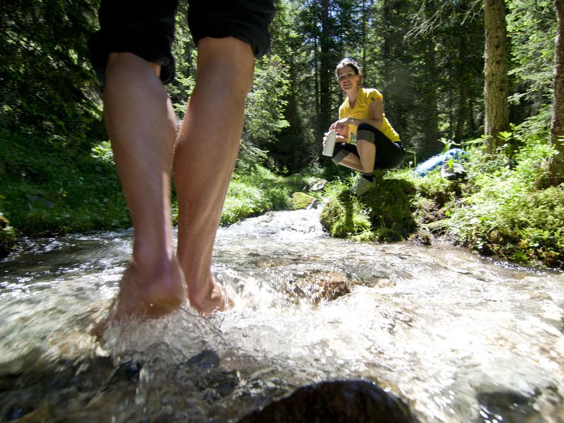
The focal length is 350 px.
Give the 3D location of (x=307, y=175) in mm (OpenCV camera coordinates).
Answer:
(1288, -1823, 17646)

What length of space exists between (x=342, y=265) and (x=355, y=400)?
1.49 meters

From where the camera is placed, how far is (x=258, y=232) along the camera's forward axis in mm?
4536

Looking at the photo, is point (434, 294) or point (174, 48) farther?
point (174, 48)

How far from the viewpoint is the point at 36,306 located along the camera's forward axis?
1257 millimetres

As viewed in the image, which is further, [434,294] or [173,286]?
[434,294]

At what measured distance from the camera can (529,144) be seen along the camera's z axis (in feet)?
11.9

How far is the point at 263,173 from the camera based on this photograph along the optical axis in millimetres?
16494

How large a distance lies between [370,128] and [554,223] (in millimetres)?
2289

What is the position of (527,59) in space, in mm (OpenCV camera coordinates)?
(4094, -2533, 5773)

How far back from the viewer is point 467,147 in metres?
4.89

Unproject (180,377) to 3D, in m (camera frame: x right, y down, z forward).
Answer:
(-0.23, 0.37, 0.80)

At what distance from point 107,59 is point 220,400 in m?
0.98

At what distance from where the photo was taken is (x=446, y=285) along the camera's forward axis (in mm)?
1705

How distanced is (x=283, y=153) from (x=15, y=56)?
51.9 ft

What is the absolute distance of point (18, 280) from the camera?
5.57 feet

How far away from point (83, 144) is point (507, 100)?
7.17 m

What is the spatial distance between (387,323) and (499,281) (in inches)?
43.2

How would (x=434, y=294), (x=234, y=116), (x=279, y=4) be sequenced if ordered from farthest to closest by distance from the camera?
(x=279, y=4), (x=434, y=294), (x=234, y=116)

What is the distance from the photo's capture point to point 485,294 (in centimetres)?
154

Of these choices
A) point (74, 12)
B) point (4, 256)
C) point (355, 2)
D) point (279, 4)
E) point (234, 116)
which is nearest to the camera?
point (234, 116)

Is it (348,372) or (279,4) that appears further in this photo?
(279,4)

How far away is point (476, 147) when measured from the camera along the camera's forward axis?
192 inches
